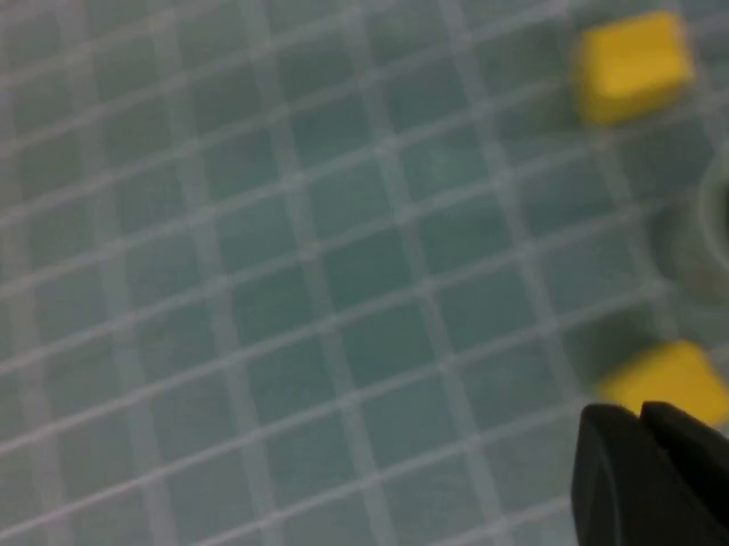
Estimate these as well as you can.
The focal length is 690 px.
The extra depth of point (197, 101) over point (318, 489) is 5.2 cm.
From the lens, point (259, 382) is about 33.9 cm away.
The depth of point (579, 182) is 34.6 cm.
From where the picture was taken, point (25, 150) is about 38.3 cm away.
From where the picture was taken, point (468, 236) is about 34.6 cm away.
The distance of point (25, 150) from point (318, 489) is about 24.3 cm.
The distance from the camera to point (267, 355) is 34.2 cm.
